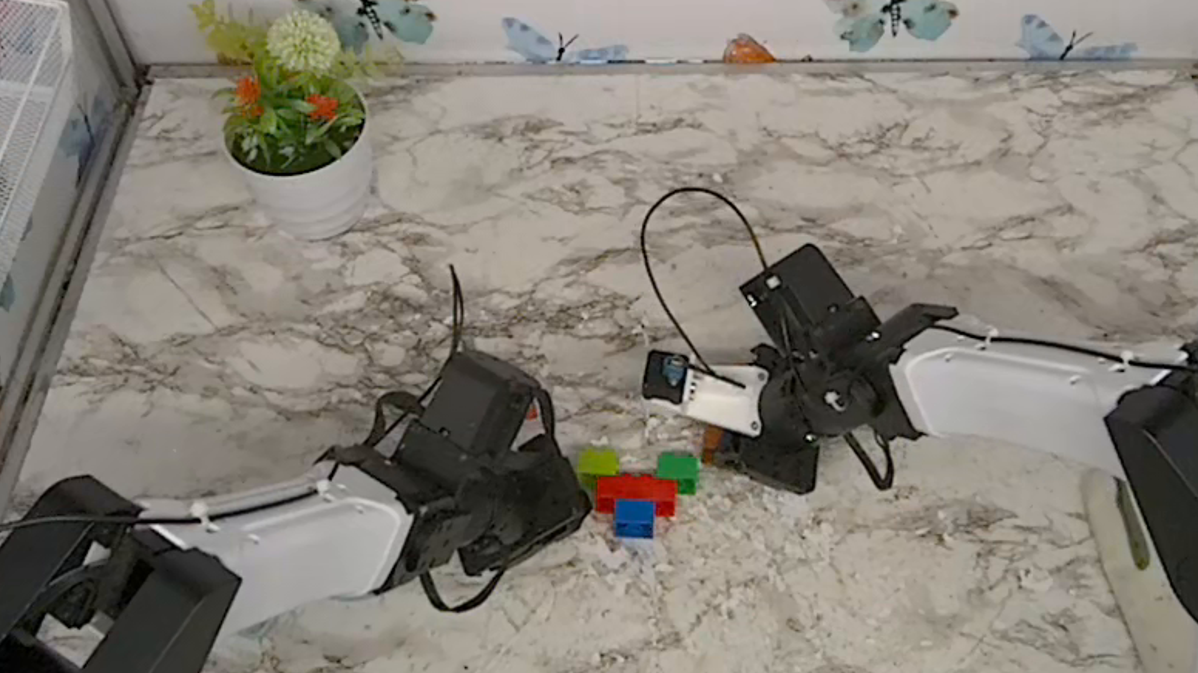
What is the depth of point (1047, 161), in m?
1.164
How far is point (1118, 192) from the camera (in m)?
1.139
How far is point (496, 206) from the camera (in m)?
1.126
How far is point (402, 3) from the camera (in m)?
1.213
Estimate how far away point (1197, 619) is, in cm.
53.9
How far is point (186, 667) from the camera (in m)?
0.468
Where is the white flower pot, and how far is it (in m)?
(312, 201), 1.046 m
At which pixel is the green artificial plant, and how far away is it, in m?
(294, 101), 0.988 m
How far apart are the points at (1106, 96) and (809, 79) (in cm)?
30.8
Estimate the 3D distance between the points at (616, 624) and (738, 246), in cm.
36.7
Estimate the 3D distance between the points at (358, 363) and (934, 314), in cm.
51.9
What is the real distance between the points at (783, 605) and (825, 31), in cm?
61.0
